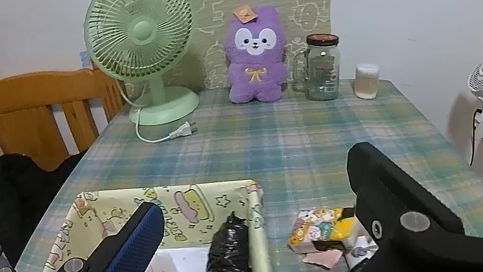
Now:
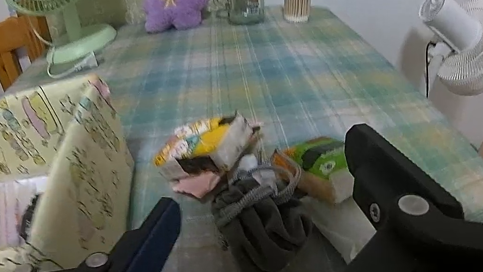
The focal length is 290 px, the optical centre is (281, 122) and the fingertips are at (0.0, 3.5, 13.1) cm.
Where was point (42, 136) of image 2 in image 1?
[190, 221]
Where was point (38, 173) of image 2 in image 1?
[174, 246]
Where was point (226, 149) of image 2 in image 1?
[352, 235]
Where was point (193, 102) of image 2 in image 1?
[300, 184]
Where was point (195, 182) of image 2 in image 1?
[322, 256]
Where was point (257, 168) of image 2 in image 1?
[369, 246]
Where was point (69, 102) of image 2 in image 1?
[225, 199]
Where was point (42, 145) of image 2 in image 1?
[188, 228]
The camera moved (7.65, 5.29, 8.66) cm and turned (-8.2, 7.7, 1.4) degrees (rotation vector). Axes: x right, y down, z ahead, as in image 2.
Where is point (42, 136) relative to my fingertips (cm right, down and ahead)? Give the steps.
Same point in image 1: (190, 221)
Lens distortion: too large to triangulate
Depth by eye ≈ 18.5 cm
Right of the camera ≈ -20.5 cm
Down from the camera ≈ 1.2 cm
Offset = (right, down, depth) − fingertips = (-20.5, 1.2, 18.5) − (0.0, 3.5, 13.1) = (-20.5, -2.3, 5.4) cm
Is that point where the fingertips would close? no
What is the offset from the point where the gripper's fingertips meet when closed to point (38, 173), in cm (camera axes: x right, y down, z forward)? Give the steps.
Same point in image 1: (174, 246)
Lens distortion: too large to triangulate
Depth by eye ≈ 20.0 cm
Right of the camera ≈ -23.2 cm
Down from the camera ≈ 4.9 cm
Offset = (right, down, depth) − fingertips = (-23.2, 4.9, 20.0) − (0.0, 3.5, 13.1) = (-23.2, 1.4, 6.9) cm
Is that point where the fingertips would close? no
